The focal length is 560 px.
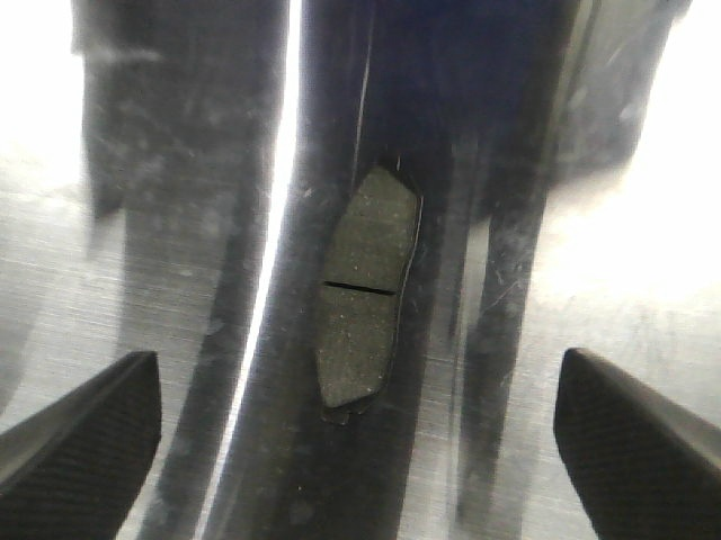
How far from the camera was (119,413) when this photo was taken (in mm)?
100

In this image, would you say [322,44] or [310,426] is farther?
[322,44]

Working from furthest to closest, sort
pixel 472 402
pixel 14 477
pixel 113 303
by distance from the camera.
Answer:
1. pixel 113 303
2. pixel 472 402
3. pixel 14 477

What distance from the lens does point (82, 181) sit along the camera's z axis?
0.877 ft

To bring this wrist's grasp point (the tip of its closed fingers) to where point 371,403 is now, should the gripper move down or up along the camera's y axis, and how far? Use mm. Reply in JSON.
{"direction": "down", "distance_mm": 34}

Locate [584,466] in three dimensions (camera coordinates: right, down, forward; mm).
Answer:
(43, 41, 109)

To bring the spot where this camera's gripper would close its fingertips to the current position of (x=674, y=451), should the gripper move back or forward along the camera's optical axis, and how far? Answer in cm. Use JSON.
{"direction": "back", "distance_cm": 3.9}

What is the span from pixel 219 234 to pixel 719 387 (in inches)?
8.63

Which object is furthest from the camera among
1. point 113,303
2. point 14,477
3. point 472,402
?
point 113,303

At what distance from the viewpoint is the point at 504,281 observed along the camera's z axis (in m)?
0.239

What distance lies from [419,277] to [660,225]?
0.103m

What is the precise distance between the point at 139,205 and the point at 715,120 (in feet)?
0.850

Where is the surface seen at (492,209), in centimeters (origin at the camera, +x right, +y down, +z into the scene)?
(5.8, -1.9, 24.4)

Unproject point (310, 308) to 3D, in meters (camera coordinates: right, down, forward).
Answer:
(-0.022, 0.025, 0.246)

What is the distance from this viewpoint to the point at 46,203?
268 millimetres

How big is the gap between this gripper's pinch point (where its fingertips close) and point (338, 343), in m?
0.109

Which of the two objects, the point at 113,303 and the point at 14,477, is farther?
the point at 113,303

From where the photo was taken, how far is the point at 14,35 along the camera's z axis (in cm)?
28.6

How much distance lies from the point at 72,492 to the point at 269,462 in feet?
0.523

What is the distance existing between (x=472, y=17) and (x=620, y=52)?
0.068 metres

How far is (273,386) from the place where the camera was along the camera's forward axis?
0.242m

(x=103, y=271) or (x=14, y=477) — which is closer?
(x=14, y=477)

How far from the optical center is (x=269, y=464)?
0.237 m

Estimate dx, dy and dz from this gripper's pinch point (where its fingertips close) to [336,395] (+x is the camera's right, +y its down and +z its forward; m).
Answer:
(-0.010, 0.028, 0.108)

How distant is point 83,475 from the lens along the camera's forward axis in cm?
8.9

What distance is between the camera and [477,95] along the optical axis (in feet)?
0.836

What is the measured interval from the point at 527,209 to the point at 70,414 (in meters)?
0.200
